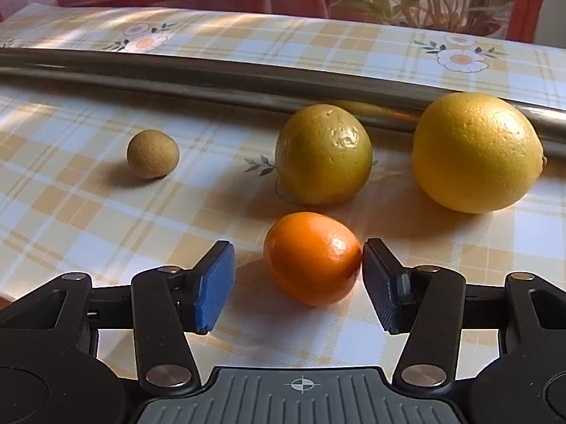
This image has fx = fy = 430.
Hauling the small orange at (312, 253) over to the yellow lemon at (476, 157), which side of the small orange at (312, 253) is the trailing side, left or right? Left.
Measuring in pixels up from the bottom edge of the photo, is the yellow lemon at (476, 157) at a greater height than the small orange at (312, 253)? Yes.
If the gripper drifted off the small orange at (312, 253) and ended up over the yellow lemon at (476, 157), which way did it drift, left or right? Right.
